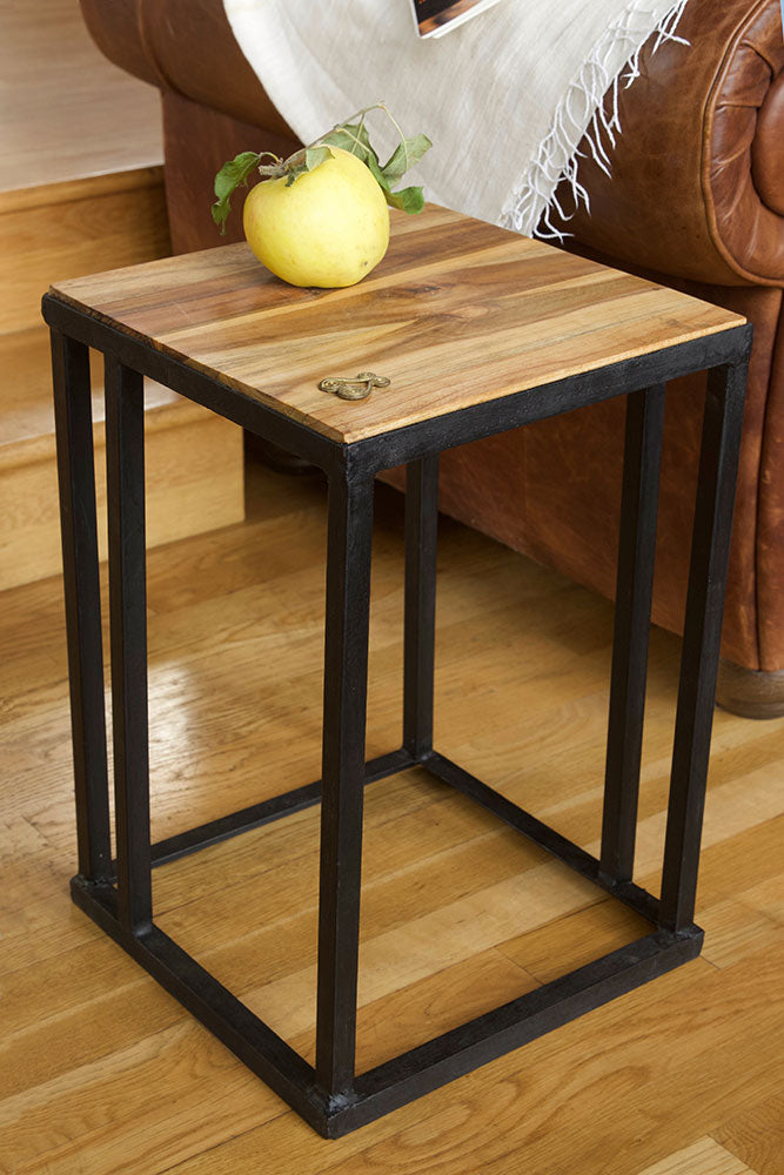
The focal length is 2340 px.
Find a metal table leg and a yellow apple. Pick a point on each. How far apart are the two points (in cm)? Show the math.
Metal table leg: pixel (344, 780), depth: about 141.0 cm
Yellow apple: pixel (320, 223), depth: about 143.3 cm
Gap in the image plane: about 33.9 cm
Depth gap = 143.3 - 141.0 = 2.3 cm
Straight-line distance = sqrt(gap in the image plane^2 + depth gap^2) = sqrt(33.9^2 + 2.3^2) = 34.0 cm
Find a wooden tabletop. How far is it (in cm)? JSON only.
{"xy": [400, 323], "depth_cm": 143.9}
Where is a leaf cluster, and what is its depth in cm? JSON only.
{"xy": [320, 154], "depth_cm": 143.3}
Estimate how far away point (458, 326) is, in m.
1.435
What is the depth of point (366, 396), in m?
1.341
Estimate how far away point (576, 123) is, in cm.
170.2
